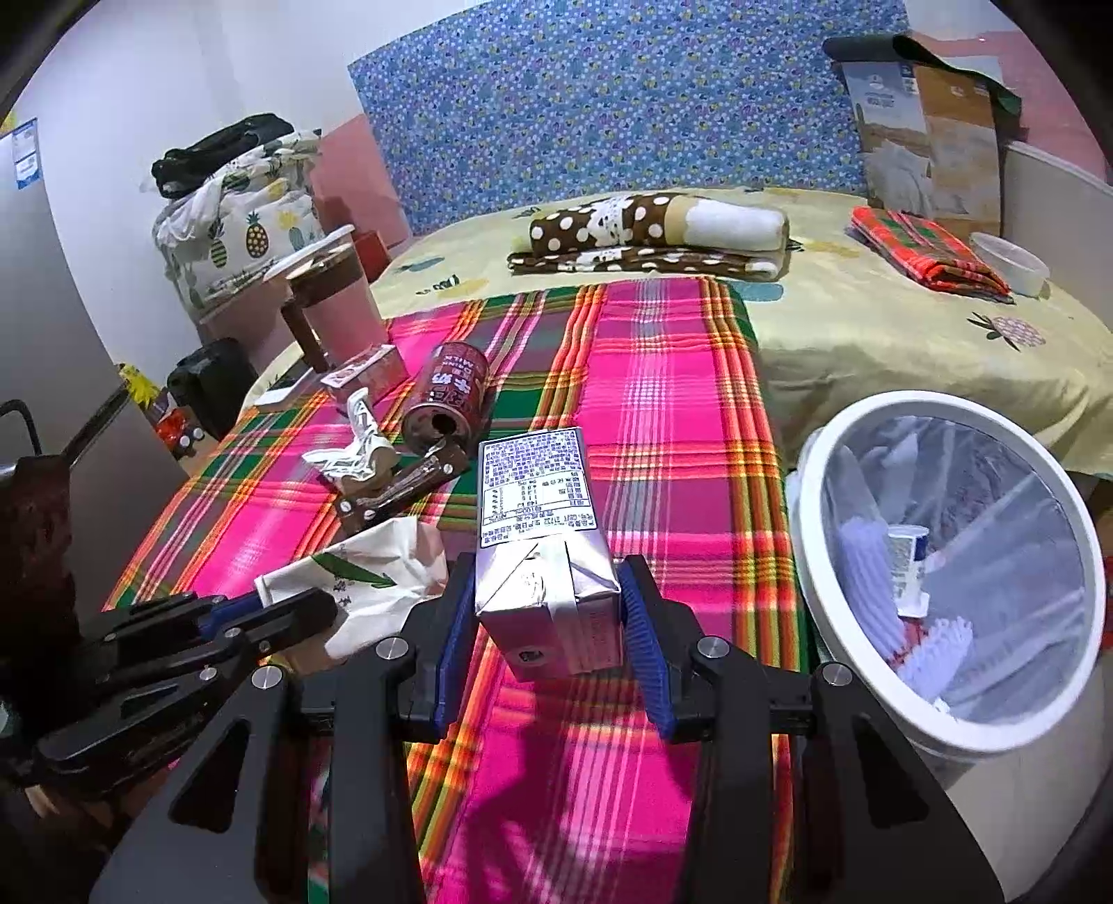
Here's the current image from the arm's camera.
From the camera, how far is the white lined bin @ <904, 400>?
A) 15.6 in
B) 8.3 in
B)
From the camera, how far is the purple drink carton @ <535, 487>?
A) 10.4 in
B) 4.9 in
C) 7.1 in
B)
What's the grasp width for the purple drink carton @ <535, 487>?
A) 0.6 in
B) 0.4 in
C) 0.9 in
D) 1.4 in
D)
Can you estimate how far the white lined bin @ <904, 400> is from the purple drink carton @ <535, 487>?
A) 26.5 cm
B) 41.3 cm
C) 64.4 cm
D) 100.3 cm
A)
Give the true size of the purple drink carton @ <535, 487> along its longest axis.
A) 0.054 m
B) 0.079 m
B)
